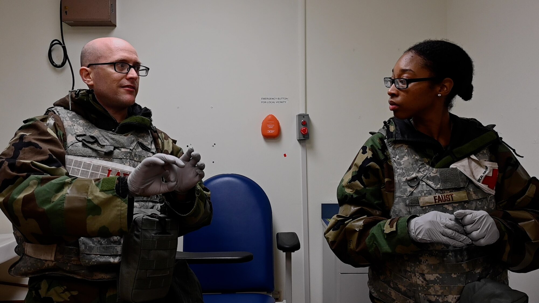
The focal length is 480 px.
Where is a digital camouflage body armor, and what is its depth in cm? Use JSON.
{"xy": [89, 249], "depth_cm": 131.2}
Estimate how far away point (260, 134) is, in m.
2.25
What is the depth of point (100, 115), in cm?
151.5
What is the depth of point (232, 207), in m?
2.04
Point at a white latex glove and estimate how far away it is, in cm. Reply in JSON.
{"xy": [437, 229], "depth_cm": 127.1}
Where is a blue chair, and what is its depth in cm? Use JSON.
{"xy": [239, 235], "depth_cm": 200.8}
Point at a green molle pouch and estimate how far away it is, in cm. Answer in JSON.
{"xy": [148, 257], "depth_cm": 128.2}
